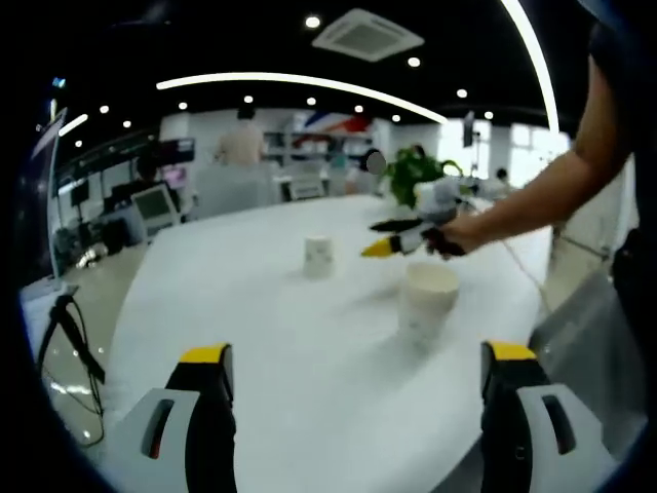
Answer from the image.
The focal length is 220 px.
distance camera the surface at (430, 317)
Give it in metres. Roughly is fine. 0.2 m
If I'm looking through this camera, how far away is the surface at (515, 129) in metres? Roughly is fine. 3.5 m
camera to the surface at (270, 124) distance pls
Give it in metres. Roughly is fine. 4.4 m
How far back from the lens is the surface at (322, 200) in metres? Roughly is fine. 1.3 m
